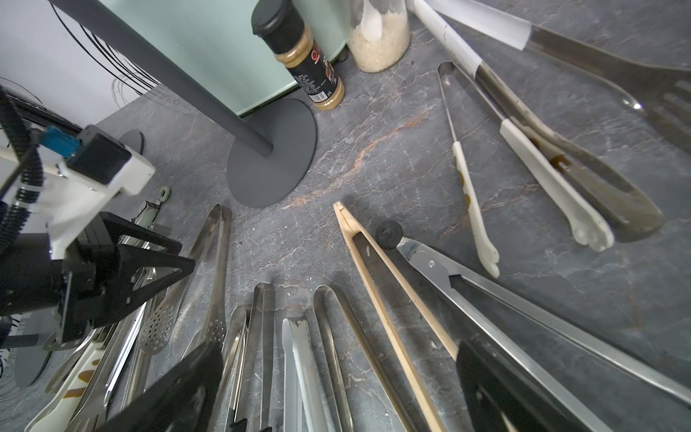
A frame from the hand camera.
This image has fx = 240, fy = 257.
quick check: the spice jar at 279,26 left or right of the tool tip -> Left
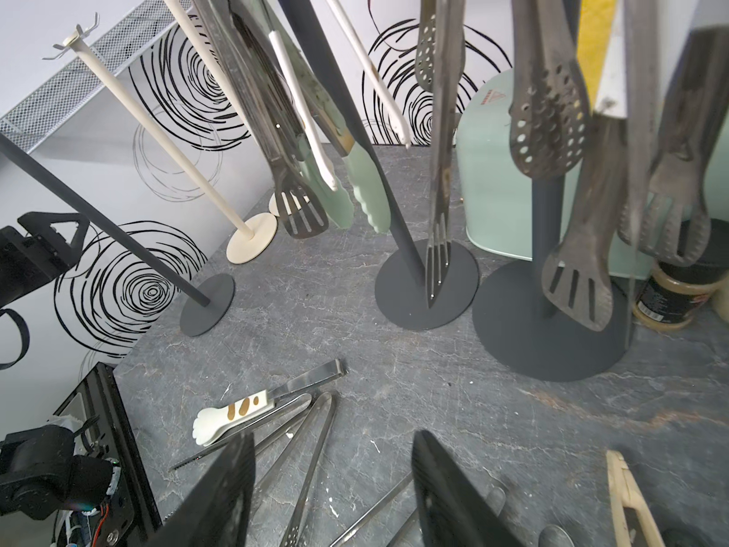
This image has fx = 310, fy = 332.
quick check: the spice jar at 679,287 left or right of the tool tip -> Right
